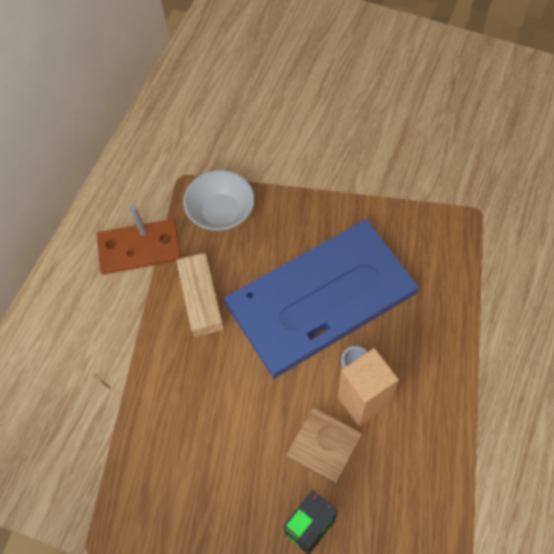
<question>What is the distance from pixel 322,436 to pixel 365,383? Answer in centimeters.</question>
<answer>11 cm</answer>
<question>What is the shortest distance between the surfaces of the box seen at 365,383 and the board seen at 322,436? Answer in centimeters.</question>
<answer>1 cm</answer>
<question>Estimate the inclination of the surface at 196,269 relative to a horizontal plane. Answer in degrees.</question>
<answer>0 deg</answer>
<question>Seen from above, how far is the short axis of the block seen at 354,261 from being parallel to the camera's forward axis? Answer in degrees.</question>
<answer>31 deg</answer>
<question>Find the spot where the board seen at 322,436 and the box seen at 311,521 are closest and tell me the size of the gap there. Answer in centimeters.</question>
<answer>3 cm</answer>
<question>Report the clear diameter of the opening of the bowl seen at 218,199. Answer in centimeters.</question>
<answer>9 cm</answer>
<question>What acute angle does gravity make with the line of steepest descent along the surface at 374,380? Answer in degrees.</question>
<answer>90 deg</answer>
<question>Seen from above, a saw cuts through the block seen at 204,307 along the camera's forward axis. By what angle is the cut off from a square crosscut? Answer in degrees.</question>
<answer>76 deg</answer>
